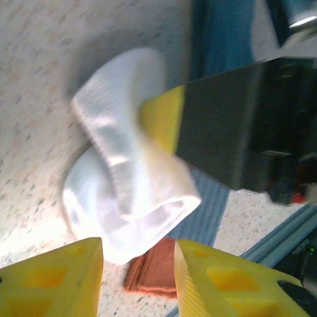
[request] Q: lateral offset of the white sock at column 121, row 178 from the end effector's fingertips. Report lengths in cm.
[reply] 1.0 cm left
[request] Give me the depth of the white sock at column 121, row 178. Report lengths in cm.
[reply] 14.9 cm
